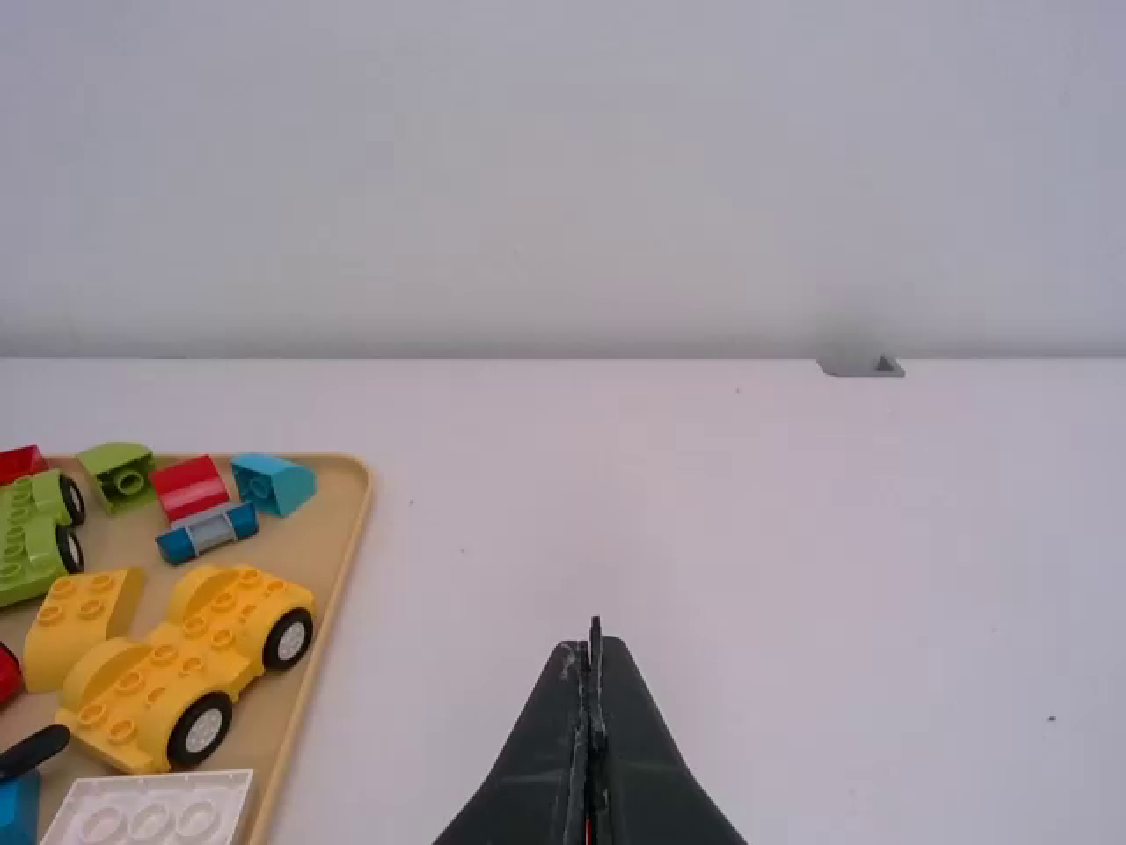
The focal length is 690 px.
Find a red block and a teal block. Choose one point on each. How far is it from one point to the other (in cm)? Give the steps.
Red block: at (189, 484), depth ≈ 37.6 cm
Teal block: at (278, 484), depth ≈ 38.6 cm
Difference across the image ≈ 4.6 cm
Depth difference = 38.6 - 37.6 = 1.0 cm
Distance = √(difference across the image² + depth difference²) = √(4.6² + 1.0²) = 4.7 cm
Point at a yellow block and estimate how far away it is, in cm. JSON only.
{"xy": [88, 608], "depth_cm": 30.8}
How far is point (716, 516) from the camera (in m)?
0.406
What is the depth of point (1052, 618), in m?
0.343
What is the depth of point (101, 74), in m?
0.469
